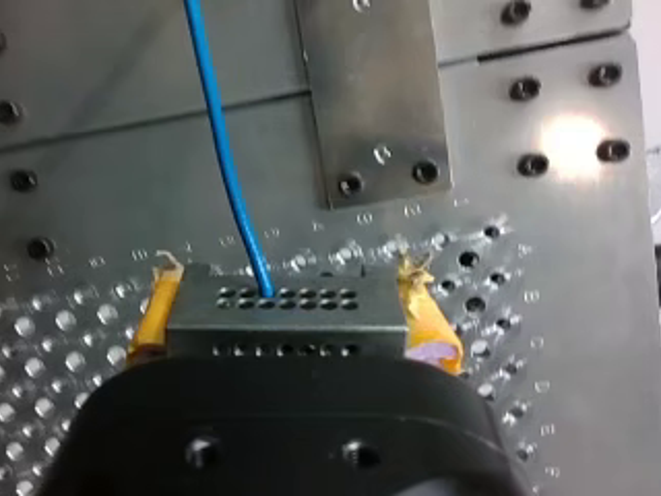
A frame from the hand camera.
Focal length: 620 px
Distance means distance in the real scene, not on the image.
Prompt: I'm wondering how far the spot at x=591, y=112 is from the spot at x=405, y=137. A rough figure will do. Use a full sentence.
Response: The straight-line distance between the spot at x=405, y=137 and the spot at x=591, y=112 is 72mm.

Prompt: I'd like to know the distance between the spot at x=275, y=67 and the spot at x=571, y=69. A rough figure will do. Use a full sentence.
Response: Measured point to point, the spot at x=275, y=67 and the spot at x=571, y=69 are 116mm apart.

Prompt: depth of the spot at x=571, y=69
A rough figure will do. Use a full sentence.
Response: From the lens, the spot at x=571, y=69 is about 250mm away.

Prompt: Please verify whether the lens is less than 500mm from the spot at x=275, y=67.
Response: Yes

Prompt: Work out how far the spot at x=389, y=191 is from the camera's viewpoint. A rough figure will do. Use a full sentence.
Response: The distance between the lens and the spot at x=389, y=191 is 256mm.

Prompt: Could you check if the spot at x=405, y=137 is closer to the camera than 530mm?
Response: Yes

Prompt: Depth estimate for the spot at x=591, y=112, please. A rough figure will do. Use a full sentence.
Response: The estimated depth of the spot at x=591, y=112 from the camera is 252mm.

Prompt: Please report the distance between the lens and the spot at x=15, y=317. A rough figure will do. Use a full sentence.
Response: The spot at x=15, y=317 appears at a camera distance of 279mm.

